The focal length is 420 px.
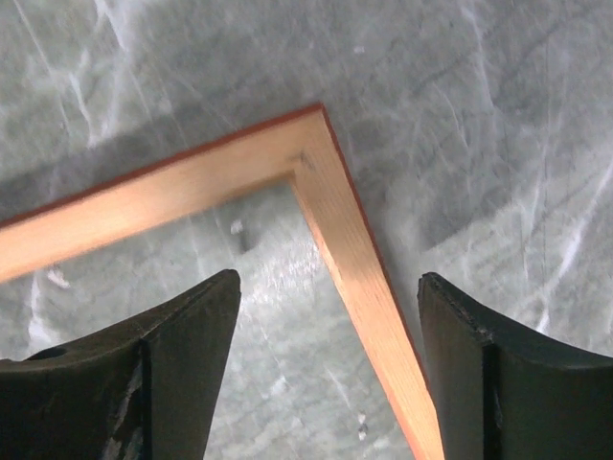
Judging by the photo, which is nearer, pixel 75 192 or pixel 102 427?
pixel 102 427

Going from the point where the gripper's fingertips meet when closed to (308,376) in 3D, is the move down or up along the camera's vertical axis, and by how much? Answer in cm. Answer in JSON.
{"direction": "down", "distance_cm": 5.0}

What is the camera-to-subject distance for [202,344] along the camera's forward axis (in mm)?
115

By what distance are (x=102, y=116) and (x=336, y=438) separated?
0.594ft

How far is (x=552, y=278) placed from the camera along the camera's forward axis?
0.16m

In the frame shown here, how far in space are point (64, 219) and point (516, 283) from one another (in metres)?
0.17

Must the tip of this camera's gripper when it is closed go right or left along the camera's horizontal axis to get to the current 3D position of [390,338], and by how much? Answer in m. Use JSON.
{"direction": "right", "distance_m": 0.026}

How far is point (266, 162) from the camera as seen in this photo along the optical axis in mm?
135

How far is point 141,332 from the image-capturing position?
9.1cm

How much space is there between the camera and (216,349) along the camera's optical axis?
5.03 inches

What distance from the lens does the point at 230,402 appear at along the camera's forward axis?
0.20 meters

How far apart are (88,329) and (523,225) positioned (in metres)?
0.18

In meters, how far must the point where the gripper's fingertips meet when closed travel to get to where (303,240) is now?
0.02

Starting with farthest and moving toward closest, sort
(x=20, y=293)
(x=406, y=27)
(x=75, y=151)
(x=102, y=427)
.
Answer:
1. (x=20, y=293)
2. (x=75, y=151)
3. (x=406, y=27)
4. (x=102, y=427)

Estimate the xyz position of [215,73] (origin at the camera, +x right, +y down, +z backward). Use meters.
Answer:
(-0.029, -0.050, -0.134)

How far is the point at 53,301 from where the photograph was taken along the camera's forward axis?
180 millimetres

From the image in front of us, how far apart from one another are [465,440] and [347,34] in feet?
0.38

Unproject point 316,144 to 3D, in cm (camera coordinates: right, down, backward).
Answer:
(0.3, -2.7, -13.1)

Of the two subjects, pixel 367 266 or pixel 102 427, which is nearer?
pixel 102 427

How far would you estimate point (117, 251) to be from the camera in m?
0.17

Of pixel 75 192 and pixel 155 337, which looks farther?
pixel 75 192

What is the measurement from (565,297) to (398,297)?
71 mm

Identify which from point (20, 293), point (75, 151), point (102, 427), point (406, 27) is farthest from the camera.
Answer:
point (20, 293)

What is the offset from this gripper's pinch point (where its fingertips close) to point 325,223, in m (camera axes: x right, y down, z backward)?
(-0.001, -0.020, 0.005)

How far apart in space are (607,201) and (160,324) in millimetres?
157

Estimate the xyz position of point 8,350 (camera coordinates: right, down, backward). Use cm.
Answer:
(-13.0, 5.3, -19.3)

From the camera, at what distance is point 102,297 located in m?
0.18
